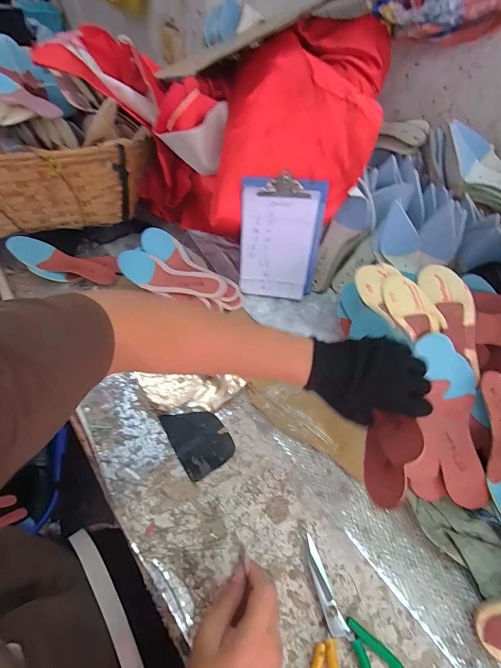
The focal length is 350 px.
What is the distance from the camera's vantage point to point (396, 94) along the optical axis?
785 mm

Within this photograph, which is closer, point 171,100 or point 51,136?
point 171,100

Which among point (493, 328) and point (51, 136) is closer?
point (493, 328)

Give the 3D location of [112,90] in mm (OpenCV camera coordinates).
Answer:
(-291, -512, 728)

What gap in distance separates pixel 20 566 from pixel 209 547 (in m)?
0.218

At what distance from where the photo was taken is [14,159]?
23.82 inches

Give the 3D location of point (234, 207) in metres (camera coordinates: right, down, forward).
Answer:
(-0.029, -0.230, 0.630)

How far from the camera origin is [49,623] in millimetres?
369

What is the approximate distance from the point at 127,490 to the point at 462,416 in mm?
469

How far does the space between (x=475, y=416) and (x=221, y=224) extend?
1.712 feet

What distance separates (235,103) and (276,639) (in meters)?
0.729

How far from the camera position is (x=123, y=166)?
27.37 inches

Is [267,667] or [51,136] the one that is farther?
[51,136]

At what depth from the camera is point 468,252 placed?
0.612 metres

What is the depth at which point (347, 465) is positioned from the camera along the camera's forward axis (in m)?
0.500

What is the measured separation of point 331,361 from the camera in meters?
0.403

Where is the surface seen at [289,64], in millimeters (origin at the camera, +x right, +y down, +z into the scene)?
(66, -450, 579)

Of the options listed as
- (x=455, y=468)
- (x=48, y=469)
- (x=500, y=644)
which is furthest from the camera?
(x=48, y=469)

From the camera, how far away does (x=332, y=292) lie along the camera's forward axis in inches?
29.07

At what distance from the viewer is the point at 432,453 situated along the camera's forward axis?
0.485 metres

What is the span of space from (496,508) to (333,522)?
0.673ft

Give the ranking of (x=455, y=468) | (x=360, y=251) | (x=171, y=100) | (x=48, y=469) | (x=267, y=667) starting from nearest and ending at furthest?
(x=267, y=667), (x=455, y=468), (x=171, y=100), (x=360, y=251), (x=48, y=469)

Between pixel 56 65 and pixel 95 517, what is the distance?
1.081 m
